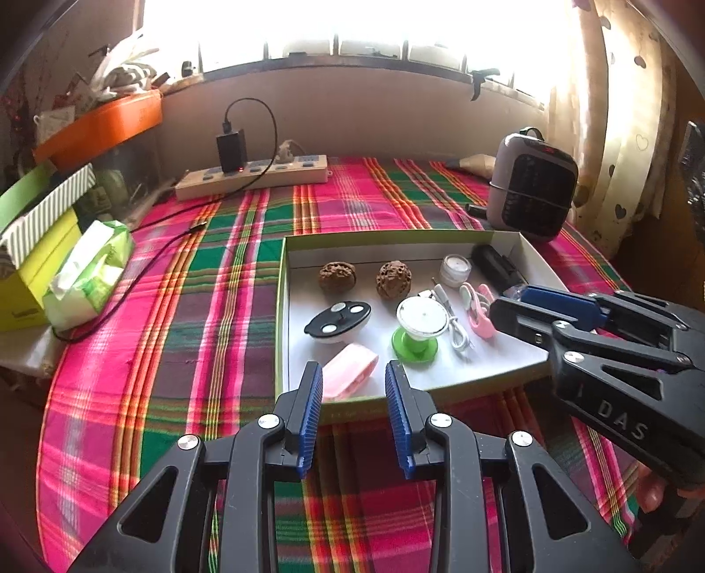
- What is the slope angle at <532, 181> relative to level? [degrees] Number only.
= 84
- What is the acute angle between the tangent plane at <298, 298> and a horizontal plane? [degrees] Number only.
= 1
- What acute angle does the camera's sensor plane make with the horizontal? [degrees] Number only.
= 46
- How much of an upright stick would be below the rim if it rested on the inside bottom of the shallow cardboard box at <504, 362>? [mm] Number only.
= 35
